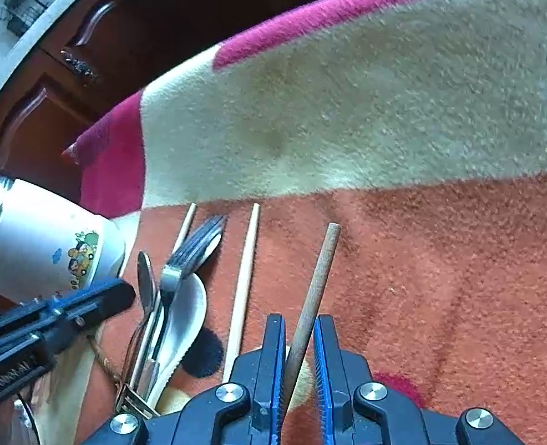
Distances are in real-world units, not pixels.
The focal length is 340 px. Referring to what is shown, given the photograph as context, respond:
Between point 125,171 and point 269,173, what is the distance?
0.176 m

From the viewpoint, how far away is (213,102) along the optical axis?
20.5 centimetres

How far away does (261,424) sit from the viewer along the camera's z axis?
72mm

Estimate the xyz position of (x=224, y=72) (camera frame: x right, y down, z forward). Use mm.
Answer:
(-31, -93, 196)

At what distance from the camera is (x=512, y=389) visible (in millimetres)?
81

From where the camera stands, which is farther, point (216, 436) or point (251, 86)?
point (251, 86)

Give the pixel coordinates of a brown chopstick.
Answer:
(318, 284)

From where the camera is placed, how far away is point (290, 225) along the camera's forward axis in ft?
0.551

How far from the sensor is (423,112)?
127 mm

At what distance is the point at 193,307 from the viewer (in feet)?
0.572

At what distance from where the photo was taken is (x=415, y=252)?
124 mm

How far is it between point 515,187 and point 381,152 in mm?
59

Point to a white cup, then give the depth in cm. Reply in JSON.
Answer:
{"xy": [40, 245], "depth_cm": 21.1}

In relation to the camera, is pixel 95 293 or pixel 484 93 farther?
pixel 95 293

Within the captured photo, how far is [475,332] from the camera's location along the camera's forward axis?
0.098 metres

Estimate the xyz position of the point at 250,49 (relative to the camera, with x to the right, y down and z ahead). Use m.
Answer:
(-0.014, -0.101, 0.181)

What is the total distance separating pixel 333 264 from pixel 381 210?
31mm

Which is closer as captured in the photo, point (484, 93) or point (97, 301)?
point (484, 93)

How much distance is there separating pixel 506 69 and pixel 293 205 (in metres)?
0.118
